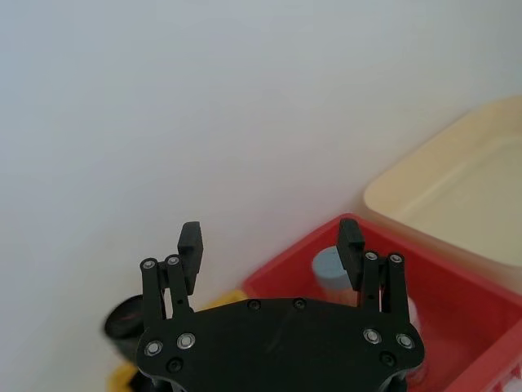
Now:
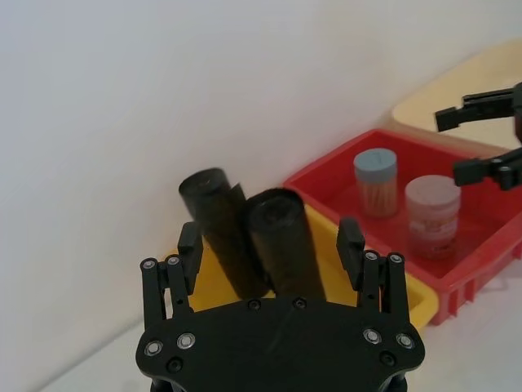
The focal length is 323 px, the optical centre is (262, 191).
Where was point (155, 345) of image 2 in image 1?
on the gripper
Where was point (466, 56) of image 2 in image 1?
[447, 121]
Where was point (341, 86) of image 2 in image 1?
[302, 174]
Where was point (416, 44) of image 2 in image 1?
[384, 119]
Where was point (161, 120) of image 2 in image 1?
[95, 242]
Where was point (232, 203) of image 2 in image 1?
hidden
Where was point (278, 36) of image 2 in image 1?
[221, 138]
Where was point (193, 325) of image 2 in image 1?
on the gripper
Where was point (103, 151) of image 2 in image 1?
[31, 284]
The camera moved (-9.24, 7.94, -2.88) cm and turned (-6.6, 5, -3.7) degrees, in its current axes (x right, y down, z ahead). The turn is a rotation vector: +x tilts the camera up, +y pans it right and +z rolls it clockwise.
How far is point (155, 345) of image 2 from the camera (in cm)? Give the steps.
Match in image 1: it moves with the camera, so can't triangulate
Depth by eye ≈ 10.4 cm
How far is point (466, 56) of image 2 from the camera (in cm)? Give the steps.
Match in image 1: (447, 121)
Lens distortion: small
With the camera's turn undone = (447, 121) rotated by (6.6, -5, 3.7) degrees = (421, 96)
Parallax in x = 421 - 466 = -45 px
Pixels from centre = 421 - 262 = 159 px
Depth = (focal length · move right - pixels from centre · move ahead) / parallax = (323 · (-9.24) - 159 · (-2.88)) / (-45) = (-2984.52 - (-457.92)) / (-45) = -2526.6 / (-45) = 56.1 cm
